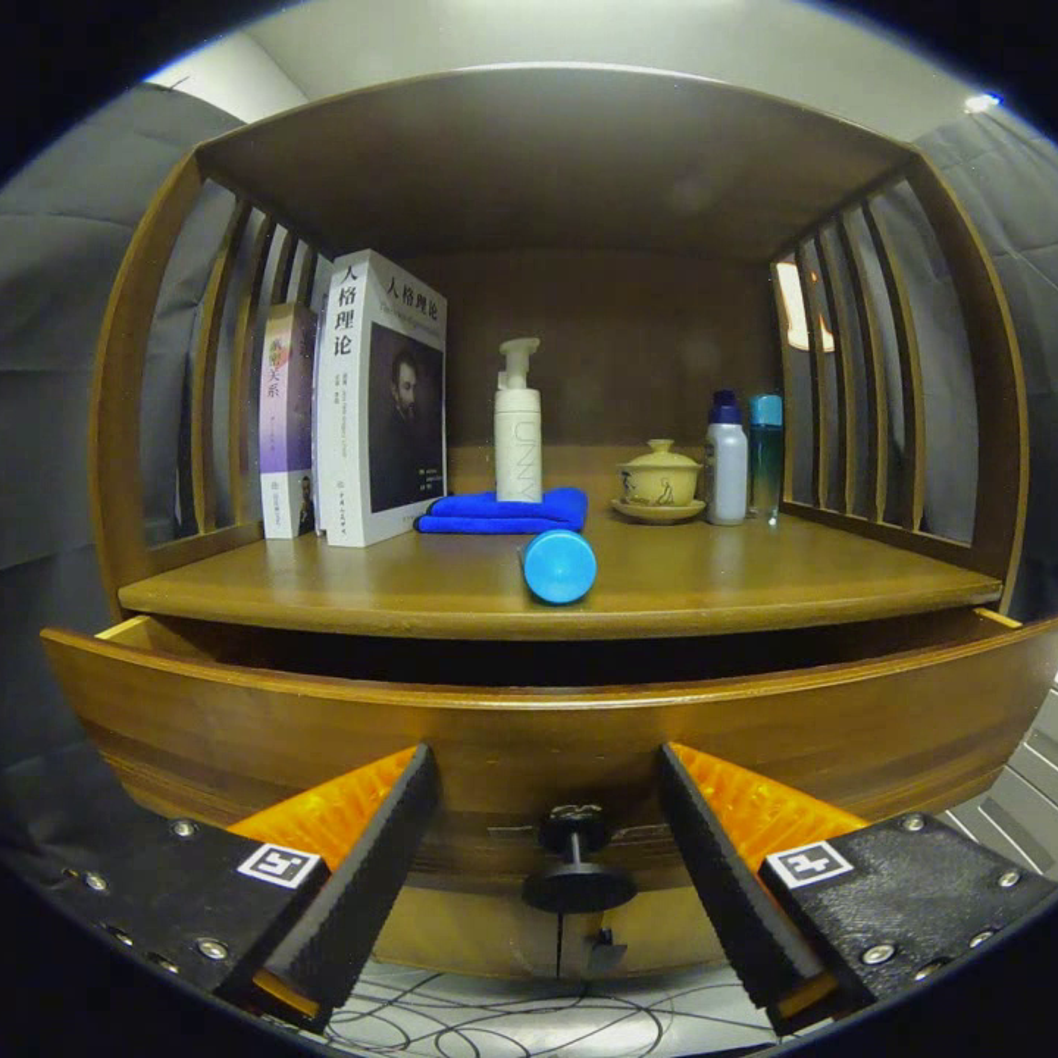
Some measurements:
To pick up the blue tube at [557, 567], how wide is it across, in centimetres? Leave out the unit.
3.4
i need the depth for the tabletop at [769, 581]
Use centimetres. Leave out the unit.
25.0
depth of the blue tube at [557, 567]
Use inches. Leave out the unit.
8.5
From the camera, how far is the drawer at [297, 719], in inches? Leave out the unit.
5.5
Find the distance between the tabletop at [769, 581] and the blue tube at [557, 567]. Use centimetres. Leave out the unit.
12.5
